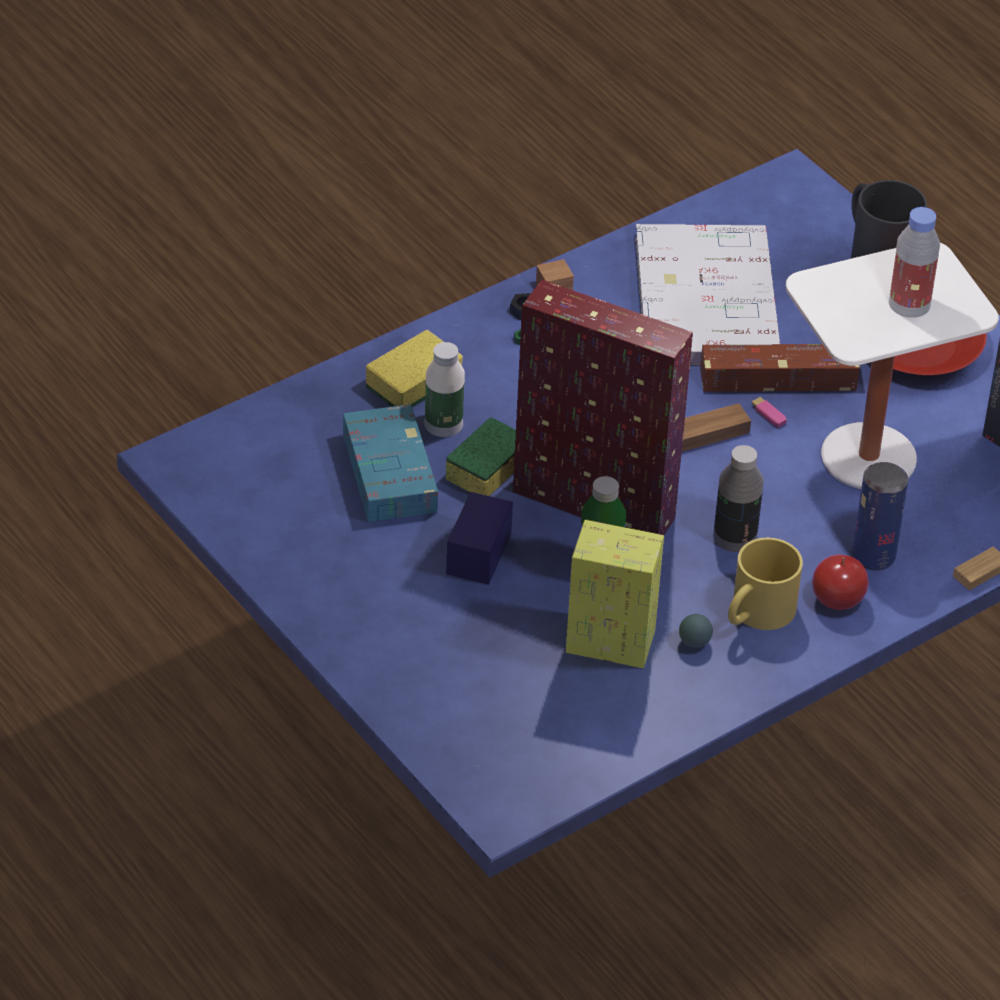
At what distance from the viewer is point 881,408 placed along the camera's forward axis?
4224 mm

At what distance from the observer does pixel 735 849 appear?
4.662 m

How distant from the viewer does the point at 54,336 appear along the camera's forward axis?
535.2 centimetres

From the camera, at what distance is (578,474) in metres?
4.162

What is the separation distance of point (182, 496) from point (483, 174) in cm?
159.0

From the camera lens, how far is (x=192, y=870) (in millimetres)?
4605

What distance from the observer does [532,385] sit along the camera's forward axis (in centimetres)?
410.1

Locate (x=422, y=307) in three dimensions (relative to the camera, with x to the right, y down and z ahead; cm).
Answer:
(-12.1, -30.1, 542.9)

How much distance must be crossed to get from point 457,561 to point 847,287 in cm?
56.6

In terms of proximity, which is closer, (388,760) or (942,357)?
(388,760)

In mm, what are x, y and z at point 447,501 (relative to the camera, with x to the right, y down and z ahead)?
(-64, 2, 4221)

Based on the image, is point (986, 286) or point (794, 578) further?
point (986, 286)

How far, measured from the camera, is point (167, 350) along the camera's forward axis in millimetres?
5338

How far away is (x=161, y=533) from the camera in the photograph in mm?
5053

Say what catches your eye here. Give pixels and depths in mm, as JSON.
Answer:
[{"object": "book", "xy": [708, 282], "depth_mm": 4492}]

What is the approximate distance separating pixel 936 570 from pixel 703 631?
322 millimetres

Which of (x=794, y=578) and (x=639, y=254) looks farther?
(x=639, y=254)

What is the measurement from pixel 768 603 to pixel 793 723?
80.4cm
